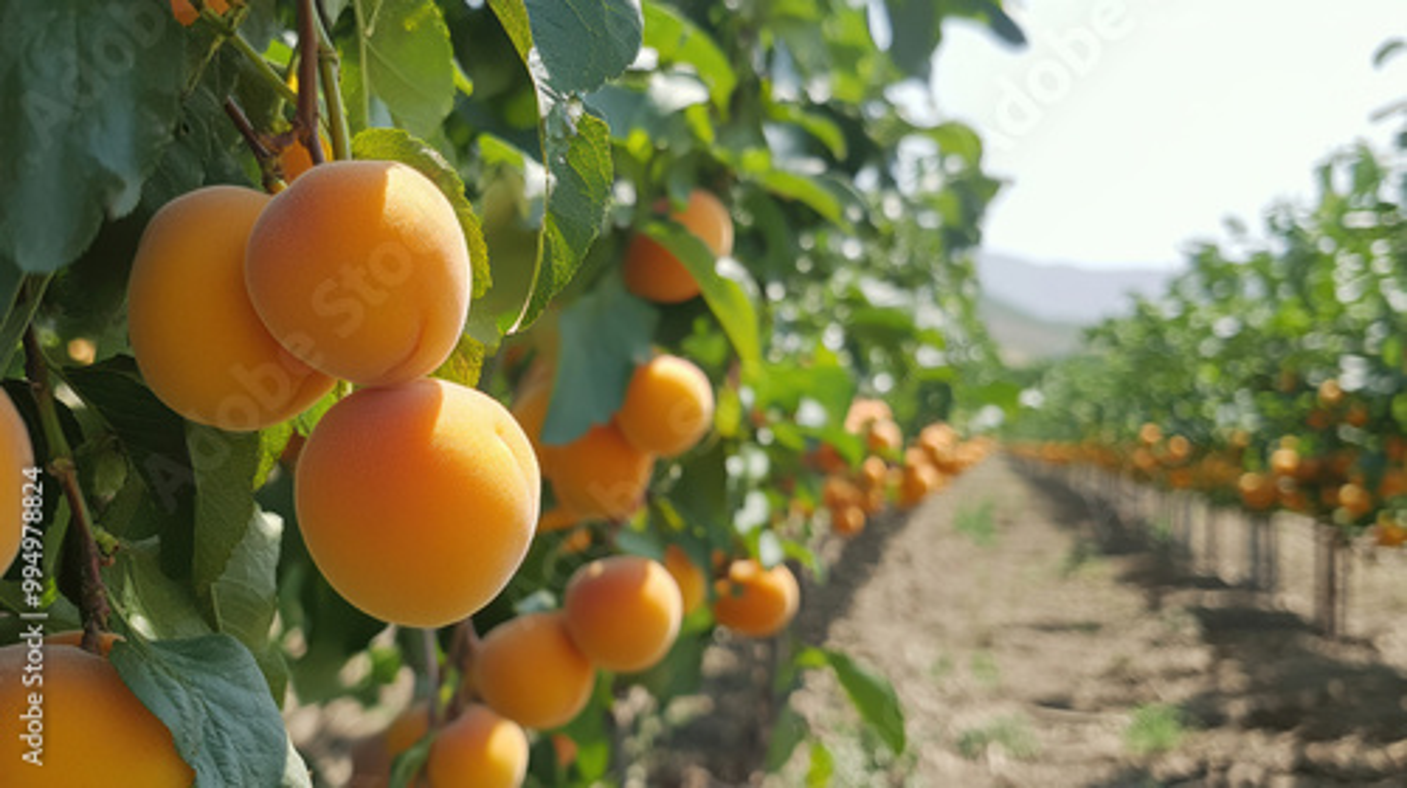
Query: How much distance lies between the cluster of apricots at (372, 330) and the fruit stem at (71, 493), point to point? Report lengths in cm. Digits only.
Result: 7.8
Query: How far back from the lens is the cluster of apricots at (372, 330)? Report lengths in cm. Digits only.
Result: 31.2
Query: To pick up the apricot at (417, 499), how wide is it across? Report lengths in cm. Digits only.
Result: 4.8
Query: Please report the distance between the lens and the fruit stem at (71, 493). Report lengths in cm. Digits only.
Result: 33.9
